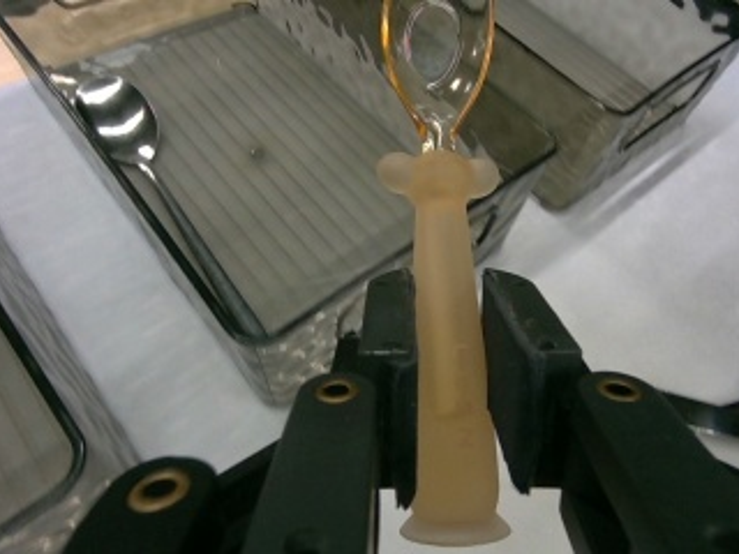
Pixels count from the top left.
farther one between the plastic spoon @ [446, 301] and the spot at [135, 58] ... The spot at [135, 58]
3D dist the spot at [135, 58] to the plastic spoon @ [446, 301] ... 31.4 cm
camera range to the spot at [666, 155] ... 31.4 cm
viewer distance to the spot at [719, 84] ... 35.7 cm
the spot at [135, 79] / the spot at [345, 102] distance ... 12.7 cm
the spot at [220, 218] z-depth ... 26.5 cm
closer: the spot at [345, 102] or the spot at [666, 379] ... The spot at [666, 379]
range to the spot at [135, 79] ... 31.2 cm
